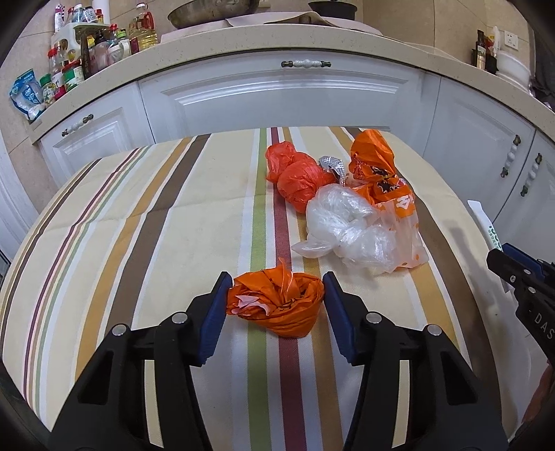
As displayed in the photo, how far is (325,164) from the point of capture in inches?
9.70

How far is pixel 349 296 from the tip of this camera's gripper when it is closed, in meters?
0.050

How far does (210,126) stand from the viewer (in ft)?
1.537

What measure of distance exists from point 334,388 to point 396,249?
9.9cm

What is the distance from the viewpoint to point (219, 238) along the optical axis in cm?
18.8

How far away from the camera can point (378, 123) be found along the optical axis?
55.6 centimetres

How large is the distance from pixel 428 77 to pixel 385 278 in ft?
2.312

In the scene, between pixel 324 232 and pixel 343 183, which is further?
pixel 343 183

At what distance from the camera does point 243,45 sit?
33.0 cm

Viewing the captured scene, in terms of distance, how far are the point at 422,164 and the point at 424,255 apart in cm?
20.3

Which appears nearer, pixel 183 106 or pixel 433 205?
pixel 433 205

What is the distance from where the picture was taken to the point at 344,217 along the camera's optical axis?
0.152 meters

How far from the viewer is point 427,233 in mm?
176

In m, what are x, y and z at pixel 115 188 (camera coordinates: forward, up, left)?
(0.272, 0.059, 0.266)

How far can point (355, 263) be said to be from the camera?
133 mm

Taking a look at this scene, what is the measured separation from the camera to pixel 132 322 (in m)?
0.129

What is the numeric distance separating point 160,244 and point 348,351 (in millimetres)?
186

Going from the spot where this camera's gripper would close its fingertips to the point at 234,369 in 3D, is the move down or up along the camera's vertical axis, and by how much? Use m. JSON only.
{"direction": "down", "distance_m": 0.056}

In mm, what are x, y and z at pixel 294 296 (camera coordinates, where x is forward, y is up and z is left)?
(114, -40, -9)

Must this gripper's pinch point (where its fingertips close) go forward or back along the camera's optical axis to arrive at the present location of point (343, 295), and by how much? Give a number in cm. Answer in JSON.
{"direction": "back", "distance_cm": 3.6}

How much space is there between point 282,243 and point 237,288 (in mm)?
74

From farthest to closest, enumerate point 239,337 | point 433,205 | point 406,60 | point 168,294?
point 406,60, point 433,205, point 168,294, point 239,337

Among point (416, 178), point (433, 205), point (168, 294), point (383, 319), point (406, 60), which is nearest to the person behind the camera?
point (383, 319)

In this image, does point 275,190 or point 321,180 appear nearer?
point 321,180

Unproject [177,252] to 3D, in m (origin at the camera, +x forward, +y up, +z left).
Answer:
(0.178, -0.025, 0.092)

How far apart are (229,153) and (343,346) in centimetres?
29.9

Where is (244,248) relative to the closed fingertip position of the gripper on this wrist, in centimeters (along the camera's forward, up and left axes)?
(4.8, 1.4, 2.8)
